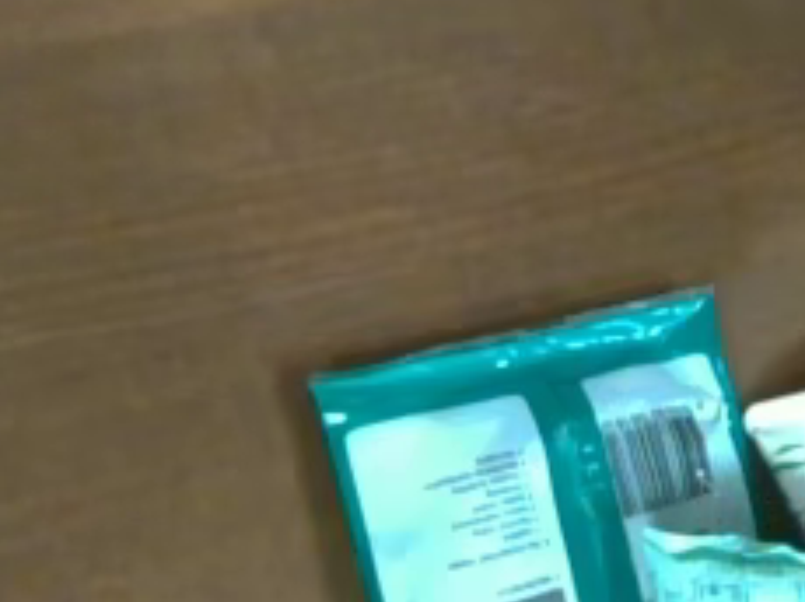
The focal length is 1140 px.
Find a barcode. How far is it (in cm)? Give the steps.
Location: (652, 442)
Edges: (647, 413), (671, 505)
Apparent size = sqrt((671 - 647)^2 + (505 - 413)^2) = 95 px
True size ≈ 3.0 cm
Distance from the camera = focal length * true size / apparent size = 1140 * 3.0 / 95 = 36.0 cm
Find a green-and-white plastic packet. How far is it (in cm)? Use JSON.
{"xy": [537, 442], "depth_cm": 36.4}
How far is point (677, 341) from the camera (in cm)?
39.0
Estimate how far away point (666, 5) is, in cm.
43.7
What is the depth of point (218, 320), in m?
0.375
